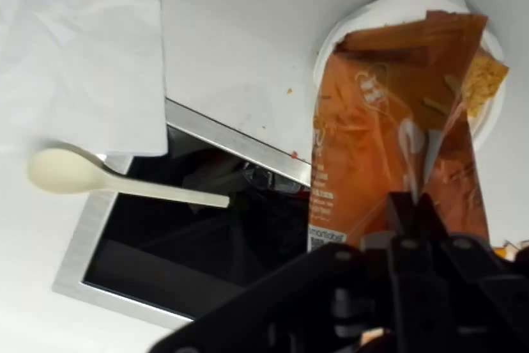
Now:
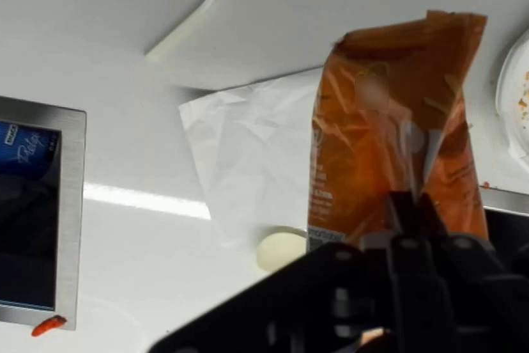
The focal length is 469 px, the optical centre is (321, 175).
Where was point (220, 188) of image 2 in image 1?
[0, 83]
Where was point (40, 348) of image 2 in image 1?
out of view
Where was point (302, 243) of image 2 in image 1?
[85, 168]
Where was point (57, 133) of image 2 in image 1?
out of view
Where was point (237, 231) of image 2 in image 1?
[13, 136]
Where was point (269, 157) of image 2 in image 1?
[64, 63]
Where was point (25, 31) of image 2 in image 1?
out of view
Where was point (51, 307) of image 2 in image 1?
out of view
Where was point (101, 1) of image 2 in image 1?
out of view
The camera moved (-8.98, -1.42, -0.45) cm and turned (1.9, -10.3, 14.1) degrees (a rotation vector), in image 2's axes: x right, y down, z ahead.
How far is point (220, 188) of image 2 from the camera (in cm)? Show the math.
Same point in image 1: (0, 83)
Lens distortion: small
With the camera's turn undone = (0, 83) rotated by (-1.9, 10.3, -14.1) degrees = (102, 170)
Shift in x = 102 - 220 = -118 px
Pixels from centre = 102 - 321 = -219 px
Depth = (focal length · move right - pixels from centre · move ahead) / shift = (469 · (-8.98) - (-219) · (-0.45)) / (-118) = (-4211.62 - 98.55) / (-118) = -4310.17 / (-118) = 36.5 cm
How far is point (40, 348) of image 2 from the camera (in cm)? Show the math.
Same point in image 1: out of view, so can't triangulate
Depth ≈ 40.7 cm
